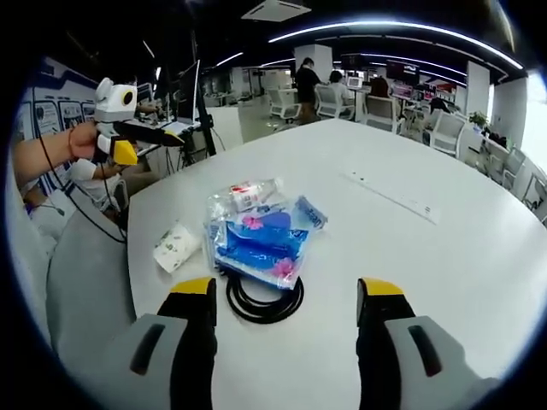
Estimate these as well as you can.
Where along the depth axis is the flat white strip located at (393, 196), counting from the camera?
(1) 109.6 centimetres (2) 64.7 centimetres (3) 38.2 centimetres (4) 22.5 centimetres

(3)

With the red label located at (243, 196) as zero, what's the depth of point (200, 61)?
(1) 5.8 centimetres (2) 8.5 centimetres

(2)

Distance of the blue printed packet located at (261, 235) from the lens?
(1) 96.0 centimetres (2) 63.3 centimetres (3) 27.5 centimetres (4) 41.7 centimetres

(3)

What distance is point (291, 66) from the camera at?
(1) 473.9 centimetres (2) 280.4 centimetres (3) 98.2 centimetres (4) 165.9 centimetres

(1)

